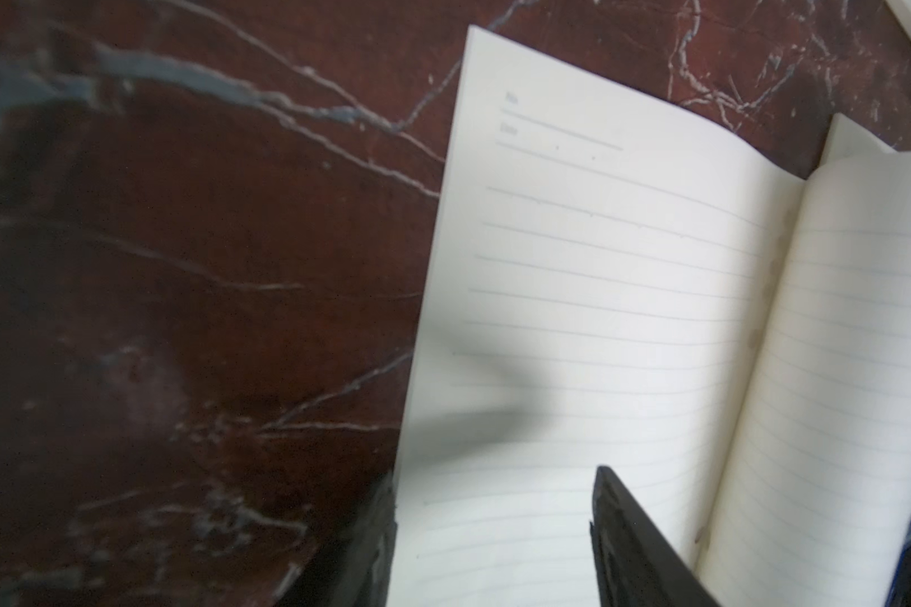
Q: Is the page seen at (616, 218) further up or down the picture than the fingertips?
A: The page seen at (616, 218) is further up in the picture.
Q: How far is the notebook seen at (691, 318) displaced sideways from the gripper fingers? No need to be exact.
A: It comes to 0.07 metres to the right.
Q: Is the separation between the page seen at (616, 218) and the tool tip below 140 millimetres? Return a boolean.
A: true
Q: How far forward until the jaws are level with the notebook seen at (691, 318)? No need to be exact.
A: Looks like 0.05 metres.
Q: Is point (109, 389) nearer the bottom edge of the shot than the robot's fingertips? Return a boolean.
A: False.
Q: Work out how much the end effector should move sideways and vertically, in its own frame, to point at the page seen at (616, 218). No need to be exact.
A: Move 0.04 metres to the right and 0.05 metres up.
